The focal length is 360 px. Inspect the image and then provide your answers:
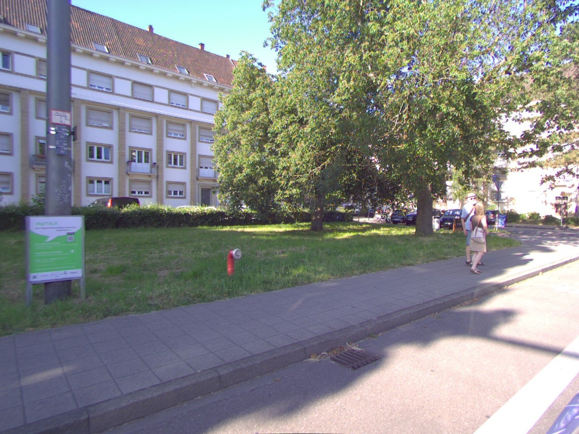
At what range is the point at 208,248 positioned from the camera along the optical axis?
10871 mm

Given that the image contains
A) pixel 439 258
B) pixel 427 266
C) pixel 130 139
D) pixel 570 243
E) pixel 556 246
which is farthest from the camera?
pixel 130 139

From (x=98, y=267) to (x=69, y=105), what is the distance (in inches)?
142

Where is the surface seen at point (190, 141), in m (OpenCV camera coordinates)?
(-10.79, -8.02, 39.79)

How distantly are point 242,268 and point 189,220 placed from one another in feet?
51.3

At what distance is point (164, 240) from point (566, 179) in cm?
5019

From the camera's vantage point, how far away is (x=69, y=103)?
5235 millimetres

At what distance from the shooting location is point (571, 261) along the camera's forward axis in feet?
33.7

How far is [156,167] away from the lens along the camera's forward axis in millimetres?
37520

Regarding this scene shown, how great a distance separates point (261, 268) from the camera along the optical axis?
7.42 metres

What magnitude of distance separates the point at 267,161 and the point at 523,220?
31.4m

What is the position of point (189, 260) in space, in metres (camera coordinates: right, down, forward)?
(-2.48, 1.04, 9.00)

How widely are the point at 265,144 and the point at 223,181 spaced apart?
9.34 feet

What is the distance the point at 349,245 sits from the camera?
10967 millimetres

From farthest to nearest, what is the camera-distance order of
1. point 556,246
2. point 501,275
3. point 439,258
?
point 556,246 > point 439,258 > point 501,275

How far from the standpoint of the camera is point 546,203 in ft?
147

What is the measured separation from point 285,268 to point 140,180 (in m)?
33.0

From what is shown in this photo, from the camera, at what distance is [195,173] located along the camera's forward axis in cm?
3991

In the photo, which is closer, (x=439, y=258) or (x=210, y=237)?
(x=439, y=258)

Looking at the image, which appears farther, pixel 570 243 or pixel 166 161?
pixel 166 161

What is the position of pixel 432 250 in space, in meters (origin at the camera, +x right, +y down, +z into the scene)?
(4.32, 0.98, 10.66)

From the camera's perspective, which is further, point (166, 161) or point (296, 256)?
point (166, 161)

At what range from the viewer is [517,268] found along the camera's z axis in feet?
27.7
